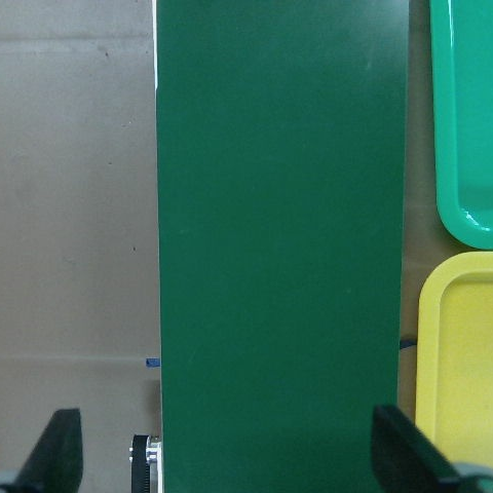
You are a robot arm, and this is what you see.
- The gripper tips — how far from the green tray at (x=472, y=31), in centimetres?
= 33.3
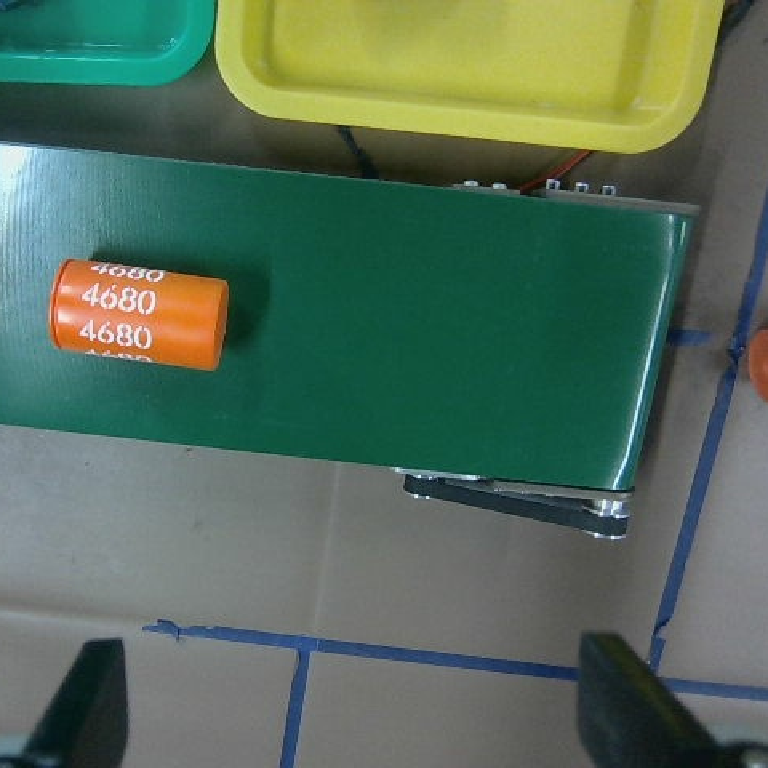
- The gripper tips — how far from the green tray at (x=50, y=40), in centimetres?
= 39.7
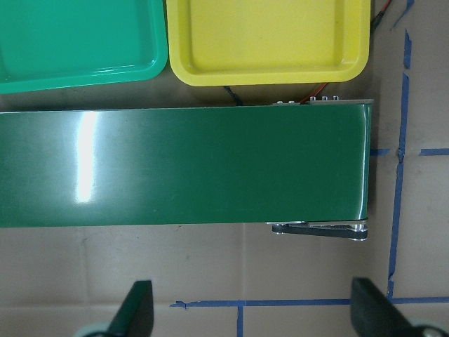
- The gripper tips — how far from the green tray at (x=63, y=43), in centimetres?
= 44.3
